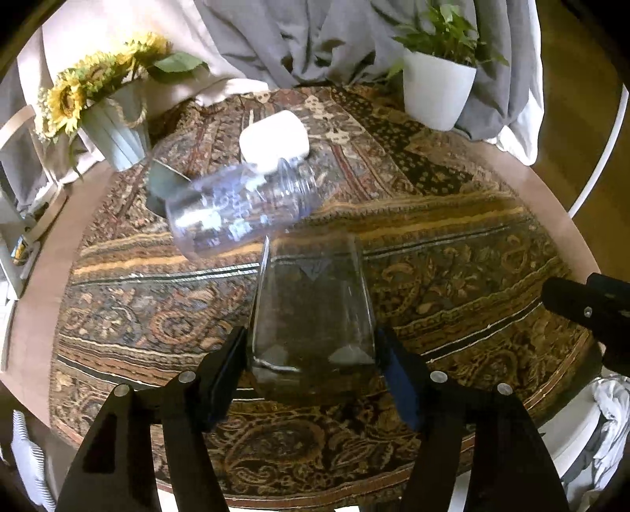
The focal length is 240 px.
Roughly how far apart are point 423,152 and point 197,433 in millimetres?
394

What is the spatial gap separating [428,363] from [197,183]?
8.96 inches

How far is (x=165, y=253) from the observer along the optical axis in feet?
0.716

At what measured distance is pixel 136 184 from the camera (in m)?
0.305

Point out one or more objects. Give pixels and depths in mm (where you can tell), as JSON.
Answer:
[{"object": "white plant pot", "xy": [437, 92], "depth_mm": 295}, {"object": "white box", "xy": [275, 140], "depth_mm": 243}, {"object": "sunflower vase", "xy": [114, 126]}, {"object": "clear plastic jar", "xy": [240, 207]}, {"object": "clear glass cup", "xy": [312, 305]}]

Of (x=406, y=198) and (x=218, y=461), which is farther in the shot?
(x=406, y=198)

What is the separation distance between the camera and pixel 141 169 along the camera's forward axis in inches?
12.97

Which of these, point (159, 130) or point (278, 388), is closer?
point (278, 388)

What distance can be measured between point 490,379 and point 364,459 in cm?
11.5

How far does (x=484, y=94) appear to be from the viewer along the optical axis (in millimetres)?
284

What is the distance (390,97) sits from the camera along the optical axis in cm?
42.2

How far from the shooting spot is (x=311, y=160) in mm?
293

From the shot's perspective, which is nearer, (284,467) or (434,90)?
(284,467)

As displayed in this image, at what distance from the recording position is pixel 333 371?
0.094 meters

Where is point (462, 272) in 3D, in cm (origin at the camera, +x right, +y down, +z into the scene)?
(14.0, 0.5, 19.4)

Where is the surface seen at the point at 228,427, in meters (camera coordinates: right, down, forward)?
(-0.058, 0.110, 0.133)

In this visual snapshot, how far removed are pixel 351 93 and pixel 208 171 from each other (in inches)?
14.84

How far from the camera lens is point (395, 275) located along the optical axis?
19.5 cm
